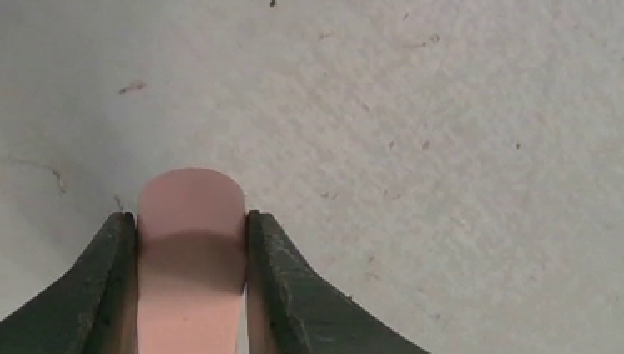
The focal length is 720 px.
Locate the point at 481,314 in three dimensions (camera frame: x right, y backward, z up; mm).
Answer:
(57, -264, -47)

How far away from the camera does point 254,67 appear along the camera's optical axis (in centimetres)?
19.5

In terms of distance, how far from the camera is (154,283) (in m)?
0.141

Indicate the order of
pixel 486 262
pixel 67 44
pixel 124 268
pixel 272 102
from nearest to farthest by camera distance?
pixel 124 268 → pixel 67 44 → pixel 272 102 → pixel 486 262

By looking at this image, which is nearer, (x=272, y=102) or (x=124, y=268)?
(x=124, y=268)

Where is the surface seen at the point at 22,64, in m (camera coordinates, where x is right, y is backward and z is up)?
(-0.076, -0.178, 0.029)

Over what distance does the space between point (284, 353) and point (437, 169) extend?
0.505ft

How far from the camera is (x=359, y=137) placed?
0.215 m

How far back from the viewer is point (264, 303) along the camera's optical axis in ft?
0.323

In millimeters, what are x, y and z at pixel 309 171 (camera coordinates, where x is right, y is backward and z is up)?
(-2, -216, 2)

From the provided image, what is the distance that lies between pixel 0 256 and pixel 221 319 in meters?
0.090

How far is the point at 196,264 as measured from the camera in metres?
0.139

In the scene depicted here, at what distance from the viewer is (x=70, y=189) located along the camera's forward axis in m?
0.200

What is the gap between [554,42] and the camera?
214 millimetres

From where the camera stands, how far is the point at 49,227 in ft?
0.672

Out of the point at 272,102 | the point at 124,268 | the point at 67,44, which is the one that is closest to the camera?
the point at 124,268

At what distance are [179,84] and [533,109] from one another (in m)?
0.106

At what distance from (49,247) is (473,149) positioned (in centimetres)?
13.1

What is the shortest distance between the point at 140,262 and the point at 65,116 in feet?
0.231

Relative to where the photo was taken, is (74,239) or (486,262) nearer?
(74,239)

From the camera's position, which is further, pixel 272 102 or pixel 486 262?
pixel 486 262

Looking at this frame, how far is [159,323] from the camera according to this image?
0.152 meters

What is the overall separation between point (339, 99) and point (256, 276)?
0.327 feet
